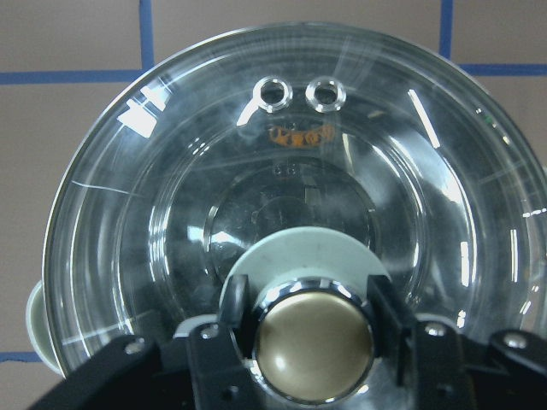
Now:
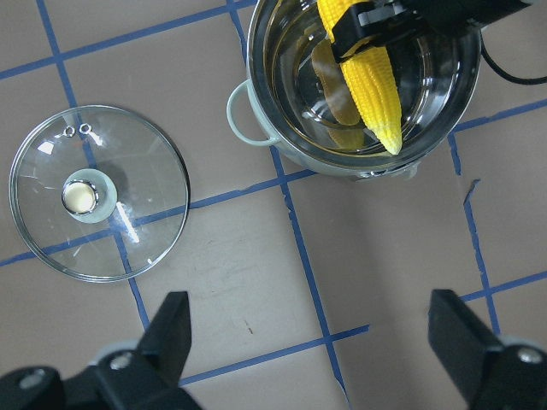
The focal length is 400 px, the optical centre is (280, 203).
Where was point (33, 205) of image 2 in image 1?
out of view
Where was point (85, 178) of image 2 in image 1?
out of view
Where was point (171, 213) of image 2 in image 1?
out of view
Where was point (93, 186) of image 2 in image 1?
out of view
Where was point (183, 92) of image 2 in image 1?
[26, 183]
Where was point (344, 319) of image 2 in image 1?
out of view
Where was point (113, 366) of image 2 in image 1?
on the gripper
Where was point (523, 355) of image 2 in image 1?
on the gripper
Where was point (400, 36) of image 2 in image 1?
moved
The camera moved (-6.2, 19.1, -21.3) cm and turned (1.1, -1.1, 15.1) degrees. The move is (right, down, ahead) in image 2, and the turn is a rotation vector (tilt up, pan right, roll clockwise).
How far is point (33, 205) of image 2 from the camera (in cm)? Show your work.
Match in image 1: out of view, so can't triangulate
Depth ≈ 53.9 cm
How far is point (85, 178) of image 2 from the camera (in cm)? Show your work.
Match in image 1: out of view, so can't triangulate
Depth ≈ 49.2 cm
